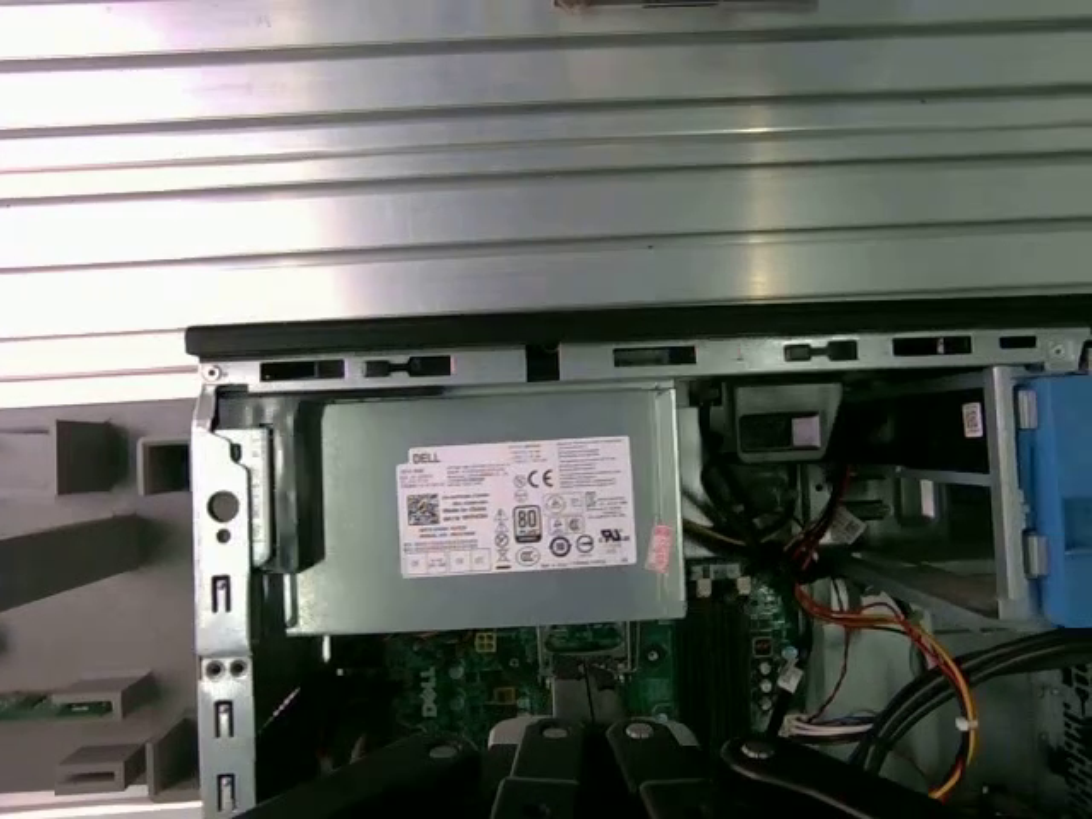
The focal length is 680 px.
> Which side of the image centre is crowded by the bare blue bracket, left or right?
right
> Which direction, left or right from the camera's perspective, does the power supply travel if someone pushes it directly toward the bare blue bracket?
right
